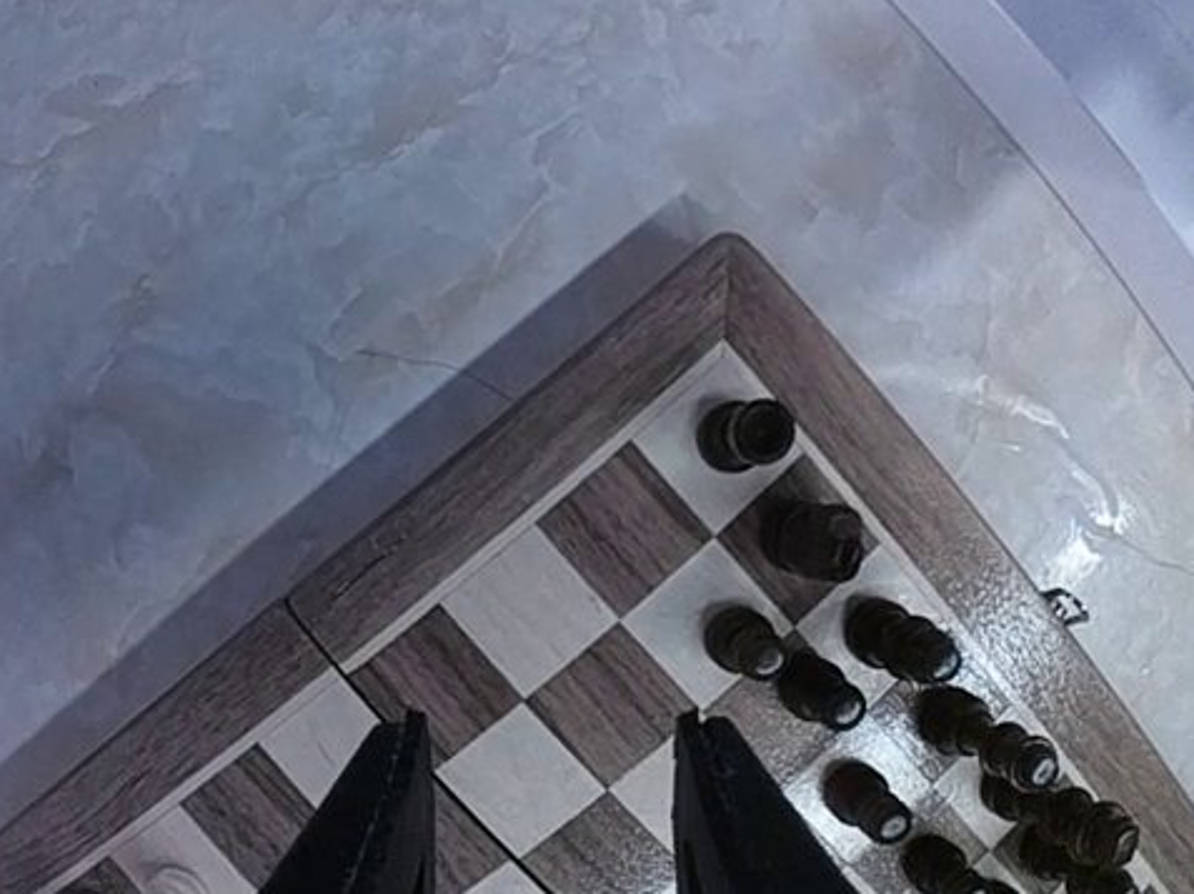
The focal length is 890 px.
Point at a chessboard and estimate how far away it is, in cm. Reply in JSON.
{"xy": [529, 604], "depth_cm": 19.9}
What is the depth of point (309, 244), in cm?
24.0
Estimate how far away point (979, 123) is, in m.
0.25
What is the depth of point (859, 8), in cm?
25.6
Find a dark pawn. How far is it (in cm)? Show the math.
Position in the image: (742, 436)
Edge pixels: (737, 403), (752, 463)
Size in pixels = √((752 - 737)² + (463 - 403)²) = 62 px
Real size ≈ 1.3 cm
Depth = focal length · real size / size in pixels = 890 · 1.3 / 62 = 18.7 cm
